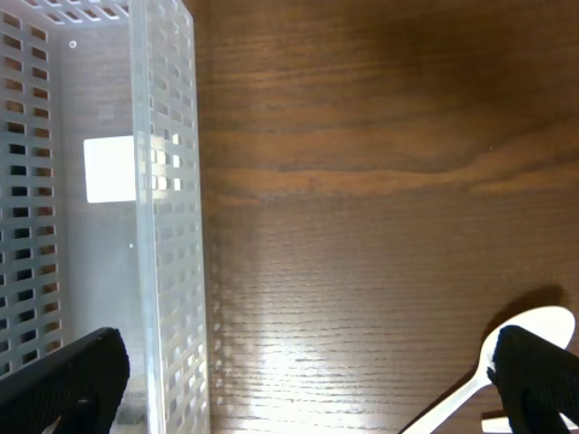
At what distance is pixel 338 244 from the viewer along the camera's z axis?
0.862 feet

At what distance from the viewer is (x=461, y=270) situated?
0.822 ft

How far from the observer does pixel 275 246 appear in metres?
0.270

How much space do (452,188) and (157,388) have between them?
206 mm

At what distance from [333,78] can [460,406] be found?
23.3cm

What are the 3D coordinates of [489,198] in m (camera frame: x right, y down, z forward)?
(0.128, -0.012, 0.246)

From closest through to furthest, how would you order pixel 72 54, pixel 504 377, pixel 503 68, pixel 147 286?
pixel 504 377 < pixel 147 286 < pixel 503 68 < pixel 72 54

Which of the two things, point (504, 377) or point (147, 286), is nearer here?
point (504, 377)

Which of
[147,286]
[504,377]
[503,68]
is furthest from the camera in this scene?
[503,68]

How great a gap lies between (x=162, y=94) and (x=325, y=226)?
0.128m

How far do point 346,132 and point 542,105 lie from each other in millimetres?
123

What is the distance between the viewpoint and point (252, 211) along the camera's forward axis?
271 mm

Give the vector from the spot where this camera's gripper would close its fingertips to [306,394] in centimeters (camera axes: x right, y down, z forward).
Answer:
(0.9, 8.9, 17.6)

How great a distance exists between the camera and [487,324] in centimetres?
24.9

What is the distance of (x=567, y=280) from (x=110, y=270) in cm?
31.0

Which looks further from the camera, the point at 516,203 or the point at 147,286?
the point at 516,203

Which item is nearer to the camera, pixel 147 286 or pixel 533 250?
pixel 147 286

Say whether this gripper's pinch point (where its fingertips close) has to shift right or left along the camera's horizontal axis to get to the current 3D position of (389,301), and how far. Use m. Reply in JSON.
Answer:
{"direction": "right", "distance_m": 0.063}

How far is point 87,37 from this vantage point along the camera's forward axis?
0.926ft

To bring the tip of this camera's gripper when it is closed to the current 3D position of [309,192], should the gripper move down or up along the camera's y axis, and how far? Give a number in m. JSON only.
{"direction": "up", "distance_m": 0.051}

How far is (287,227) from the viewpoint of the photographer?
0.879 feet

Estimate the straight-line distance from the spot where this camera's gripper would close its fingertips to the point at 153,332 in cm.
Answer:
11.7

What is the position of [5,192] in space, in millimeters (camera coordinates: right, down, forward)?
(-176, -15, 246)

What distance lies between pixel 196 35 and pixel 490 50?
0.195m

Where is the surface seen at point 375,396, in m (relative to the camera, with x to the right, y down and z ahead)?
(0.059, 0.122, 0.263)

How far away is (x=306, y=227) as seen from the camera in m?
0.266

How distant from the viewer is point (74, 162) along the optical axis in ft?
0.948
